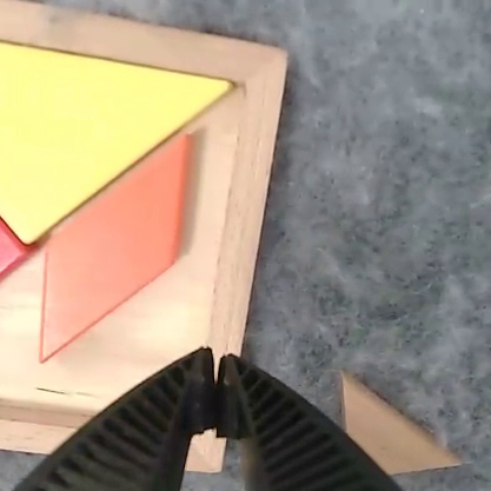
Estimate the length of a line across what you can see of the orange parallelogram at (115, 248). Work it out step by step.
Actual size ≈ 2.8 cm
Opposite edges: (83, 207), (144, 285)
Size in pixels = √((144 - 83)² + (285 - 207)²) = 99 px
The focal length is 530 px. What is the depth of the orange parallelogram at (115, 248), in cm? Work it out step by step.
Depth = focal length · actual size / size in pixels = 530 · 2.8 / 99 = 15.0 cm
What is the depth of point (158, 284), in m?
0.159
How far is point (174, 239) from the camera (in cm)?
15.4
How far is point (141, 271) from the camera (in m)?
0.154
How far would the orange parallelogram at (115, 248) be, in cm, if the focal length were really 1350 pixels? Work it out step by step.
Depth = focal length · actual size / size in pixels = 1350 · 2.8 / 99 = 38.2 cm
